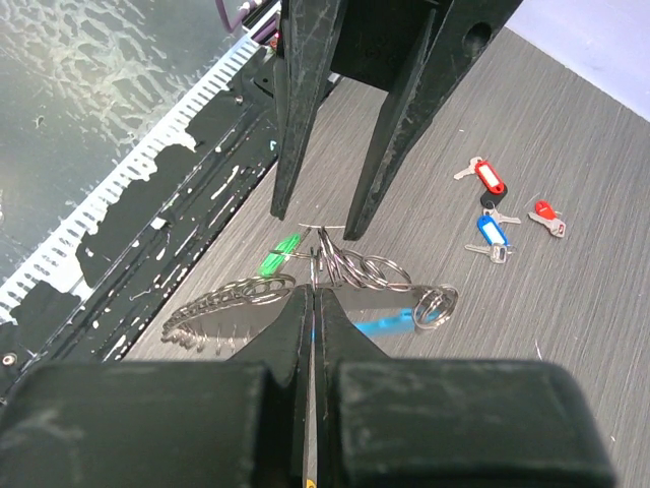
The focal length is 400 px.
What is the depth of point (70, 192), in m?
0.404
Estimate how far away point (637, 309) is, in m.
0.500
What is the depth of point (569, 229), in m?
0.517
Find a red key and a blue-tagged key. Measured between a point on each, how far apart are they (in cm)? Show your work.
Red key: at (495, 185), depth ≈ 50.4 cm
Blue-tagged key: at (493, 233), depth ≈ 48.4 cm
Offset across the image ≈ 6.3 cm
Depth offset = 50.4 - 48.4 = 2.0 cm
Total distance = √(offset across the image² + depth offset²) = √(6.3² + 2.0²) = 6.6 cm
